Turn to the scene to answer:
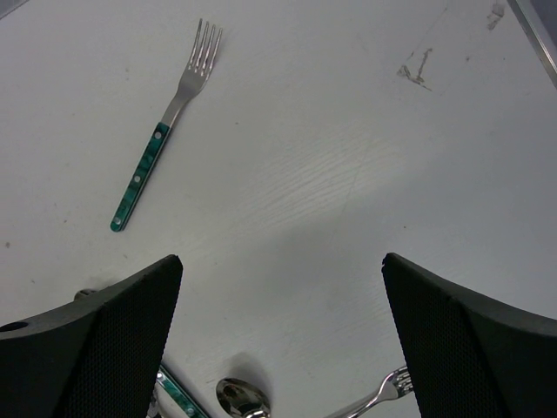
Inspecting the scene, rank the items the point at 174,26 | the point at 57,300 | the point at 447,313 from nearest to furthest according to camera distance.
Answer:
the point at 447,313 → the point at 174,26 → the point at 57,300

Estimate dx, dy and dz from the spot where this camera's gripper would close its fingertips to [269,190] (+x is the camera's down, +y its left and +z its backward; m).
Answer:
(-0.040, 0.014, -0.172)

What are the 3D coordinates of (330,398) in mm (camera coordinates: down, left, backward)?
(172, -42, -318)

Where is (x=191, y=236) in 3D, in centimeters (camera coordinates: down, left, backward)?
(2.1, 9.0, -33.1)

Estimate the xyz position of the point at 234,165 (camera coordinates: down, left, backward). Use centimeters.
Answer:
(-4.6, 4.8, -32.4)

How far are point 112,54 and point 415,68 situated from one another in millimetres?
291

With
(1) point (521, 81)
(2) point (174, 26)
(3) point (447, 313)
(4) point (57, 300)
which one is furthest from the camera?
(4) point (57, 300)

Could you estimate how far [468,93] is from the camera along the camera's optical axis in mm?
299

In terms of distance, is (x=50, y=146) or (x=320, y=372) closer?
(x=320, y=372)

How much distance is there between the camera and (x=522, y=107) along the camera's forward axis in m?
0.294

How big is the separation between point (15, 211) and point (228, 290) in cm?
24.1

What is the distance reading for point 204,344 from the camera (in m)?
0.331

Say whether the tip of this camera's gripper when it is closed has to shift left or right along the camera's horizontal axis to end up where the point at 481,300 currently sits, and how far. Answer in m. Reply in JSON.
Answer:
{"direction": "right", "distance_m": 0.053}

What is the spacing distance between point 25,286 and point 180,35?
301 mm

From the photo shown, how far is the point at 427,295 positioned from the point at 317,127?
9.28 inches

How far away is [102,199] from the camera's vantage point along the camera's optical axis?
34.1 centimetres

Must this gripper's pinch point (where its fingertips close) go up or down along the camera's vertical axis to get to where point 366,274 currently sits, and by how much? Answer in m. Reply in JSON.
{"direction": "down", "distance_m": 0.037}

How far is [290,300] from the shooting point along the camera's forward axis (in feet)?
1.052

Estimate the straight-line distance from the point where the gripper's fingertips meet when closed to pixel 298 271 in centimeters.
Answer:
17.4

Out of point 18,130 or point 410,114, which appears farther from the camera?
point 18,130

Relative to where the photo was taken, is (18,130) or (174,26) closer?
(174,26)

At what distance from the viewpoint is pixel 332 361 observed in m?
0.317

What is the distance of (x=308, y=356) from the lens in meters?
0.320

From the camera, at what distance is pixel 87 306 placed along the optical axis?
3.55 inches

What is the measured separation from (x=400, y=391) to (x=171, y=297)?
26.1 centimetres

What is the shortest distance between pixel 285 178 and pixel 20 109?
0.285m

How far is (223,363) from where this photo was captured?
330mm
